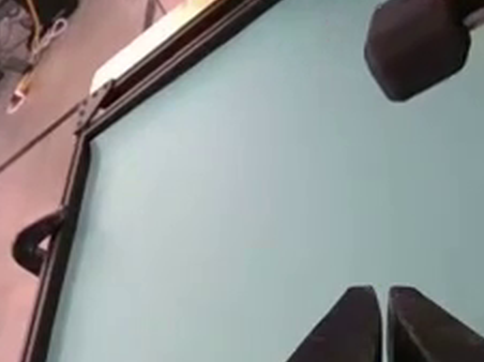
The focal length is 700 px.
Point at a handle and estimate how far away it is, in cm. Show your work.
Location: (35, 240)
Endpoints: (22, 267), (46, 214)
Size in pixels = √((46 − 22)² + (267 − 214)²) = 58 px
True size ≈ 6.6 cm
Depth = focal length × true size ÷ size in pixels = 700 × 6.6 ÷ 58 = 79.7 cm
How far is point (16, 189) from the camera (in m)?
3.288
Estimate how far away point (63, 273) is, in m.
0.705
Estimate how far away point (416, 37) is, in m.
0.250
